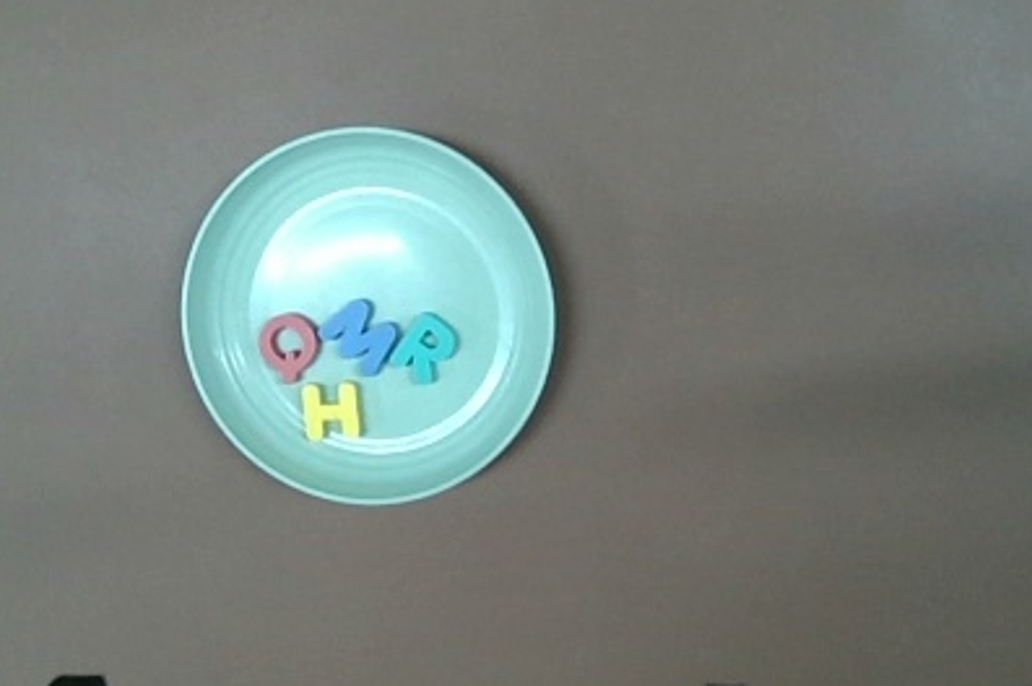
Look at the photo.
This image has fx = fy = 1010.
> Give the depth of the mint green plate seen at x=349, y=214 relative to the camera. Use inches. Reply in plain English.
From the viewpoint of this photo, the mint green plate seen at x=349, y=214 is 21.4 inches away.
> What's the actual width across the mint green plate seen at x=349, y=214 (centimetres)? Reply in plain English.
The width across the mint green plate seen at x=349, y=214 works out to 20.0 centimetres.
